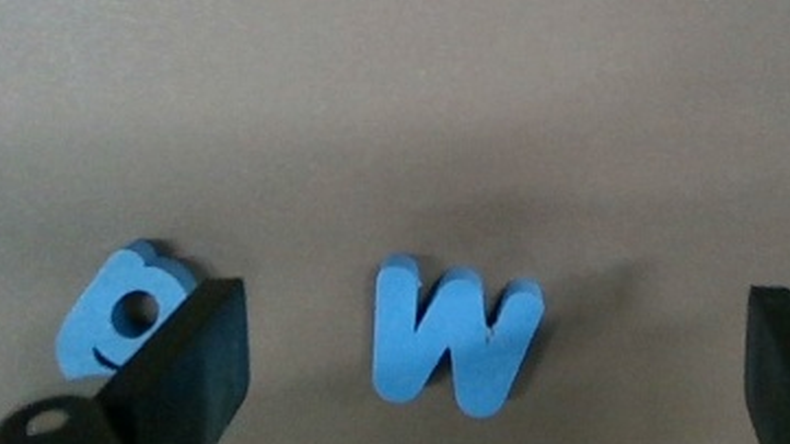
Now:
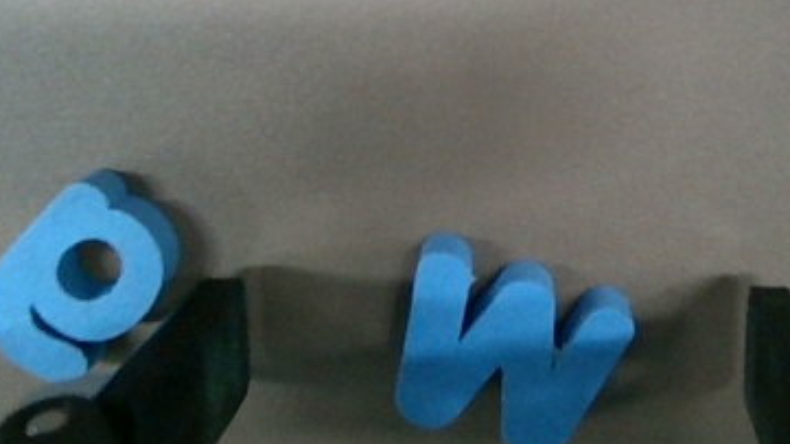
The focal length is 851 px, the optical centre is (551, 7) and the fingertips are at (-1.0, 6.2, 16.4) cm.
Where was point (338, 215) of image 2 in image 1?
[317, 250]
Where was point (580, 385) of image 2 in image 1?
[510, 353]
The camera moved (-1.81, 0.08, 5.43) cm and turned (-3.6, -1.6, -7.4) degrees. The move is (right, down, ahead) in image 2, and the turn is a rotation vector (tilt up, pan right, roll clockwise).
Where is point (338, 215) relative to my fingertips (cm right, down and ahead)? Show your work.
Match in image 1: (317, 250)
Lens distortion: small
Corrected for the turn = (317, 250) rotated by (3.6, 1.6, 7.4) degrees = (320, 162)
Shift in y = 162 − 215 = -53 px
Pixels from centre = 162 − 7 = 155 px
Depth = (focal length × move down − pixels from centre × move ahead) ÷ shift = (851 × 0.08 − 155 × 5.43) ÷ (-53) = (68.08 − 841.65) ÷ (-53) = -773.57 ÷ (-53) = 14.6 cm
Right of the camera = (x − centre x) × depth ÷ focal length = (338 − 551) × 14.6 ÷ 851 = -3.7 cm
Down from the camera = (y − centre y) × depth ÷ focal length = (215 − 7) × 14.6 ÷ 851 = 3.6 cm
From the fingertips = (right, down, depth) − fingertips = (-3.7, 3.6, 14.6) − (-1.0, 6.2, 16.4) = (-2.7, -2.6, -1.8) cm
Between the fingers? no
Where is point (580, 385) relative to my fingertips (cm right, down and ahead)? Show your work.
Match in image 1: (510, 353)
Lens distortion: small
Corrected for the turn = (510, 353) rotated by (3.6, 1.6, 7.4) degrees = (495, 285)
Shift in y = 285 − 385 = -100 px
Pixels from centre = 285 − 7 = 278 px
Depth = (focal length × move down − pixels from centre × move ahead) ÷ shift = (851 × 0.08 − 278 × 5.43) ÷ (-100) = (68.08 − 1509.54) ÷ (-100) = -1441.46 ÷ (-100) = 14.4 cm
Right of the camera = (x − centre x) × depth ÷ focal length = (580 − 551) × 14.4 ÷ 851 = 0.5 cm
Down from the camera = (y − centre y) × depth ÷ focal length = (385 − 7) × 14.4 ÷ 851 = 6.4 cm
From the fingertips = (right, down, depth) − fingertips = (0.5, 6.4, 14.4) − (-1.0, 6.2, 16.4) = (1.5, 0.2, -2.0) cm
Between the fingers? yes
